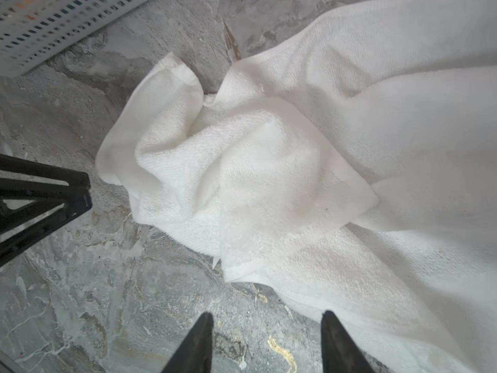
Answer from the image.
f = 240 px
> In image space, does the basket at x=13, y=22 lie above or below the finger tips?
In the image, the basket at x=13, y=22 is above the finger tips.
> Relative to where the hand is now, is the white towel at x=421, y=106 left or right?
Pretty sure it's right.
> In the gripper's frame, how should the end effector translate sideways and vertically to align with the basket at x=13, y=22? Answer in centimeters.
Shift 26.7 centimeters to the left and 12.2 centimeters up.
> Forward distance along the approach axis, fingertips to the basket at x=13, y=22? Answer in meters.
I'd say 0.243 meters.
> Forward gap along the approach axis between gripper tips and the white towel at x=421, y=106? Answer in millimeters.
I'd say 137 millimeters.
